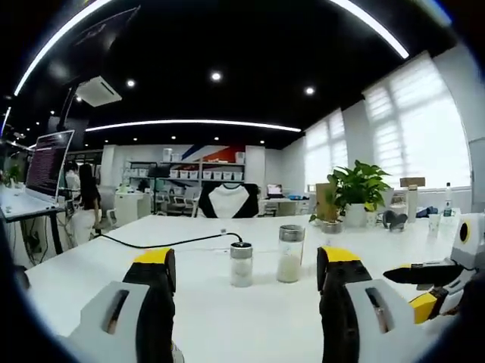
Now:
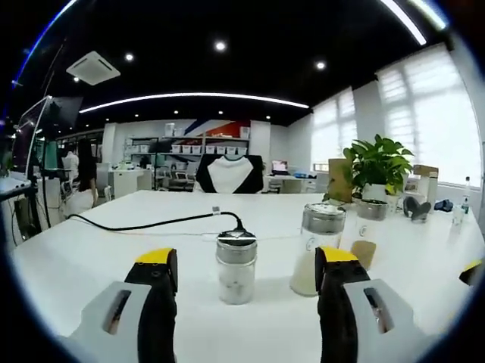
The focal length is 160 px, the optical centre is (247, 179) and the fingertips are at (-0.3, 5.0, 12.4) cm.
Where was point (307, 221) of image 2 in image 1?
[283, 236]
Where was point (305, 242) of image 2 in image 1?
[282, 248]
